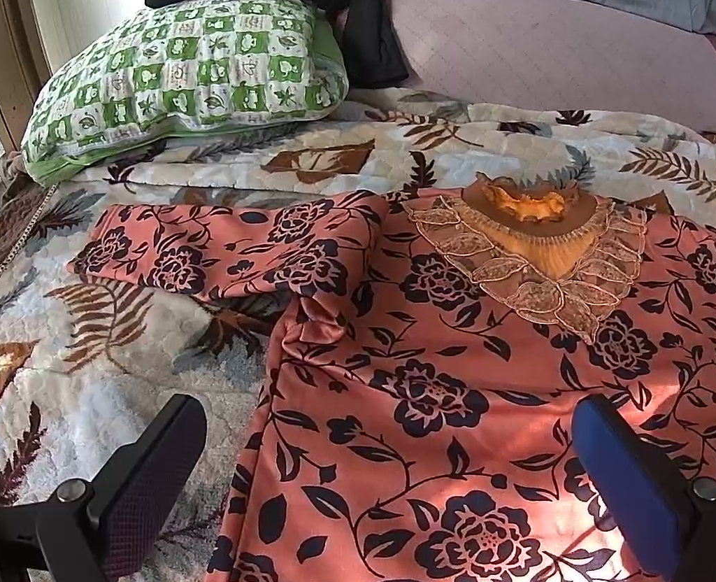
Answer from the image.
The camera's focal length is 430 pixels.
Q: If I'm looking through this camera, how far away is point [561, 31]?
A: ~53.3 centimeters
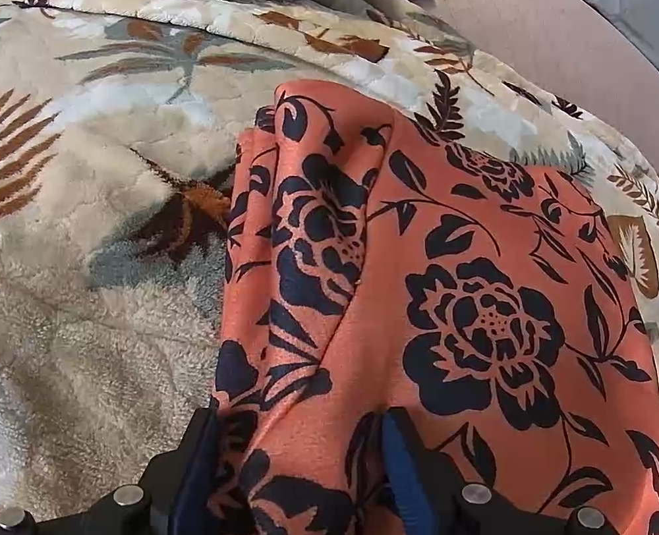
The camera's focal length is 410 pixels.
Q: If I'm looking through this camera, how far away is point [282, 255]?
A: ~12.6 centimeters
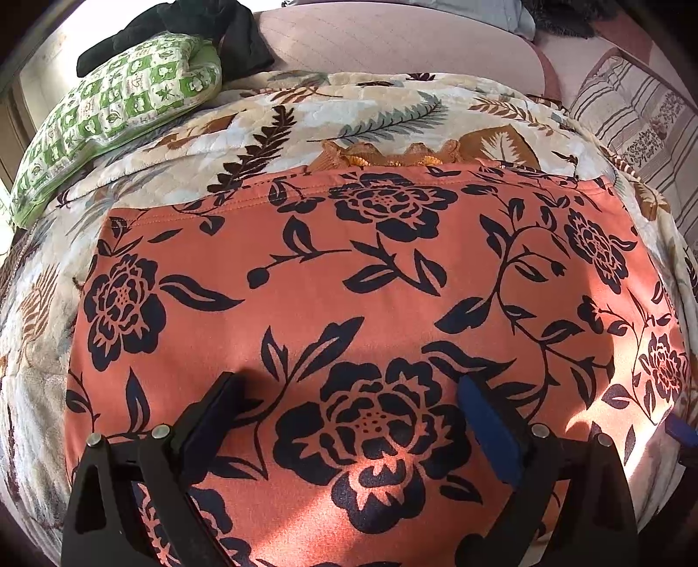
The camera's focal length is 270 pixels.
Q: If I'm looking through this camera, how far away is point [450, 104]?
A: ~30.5 centimeters
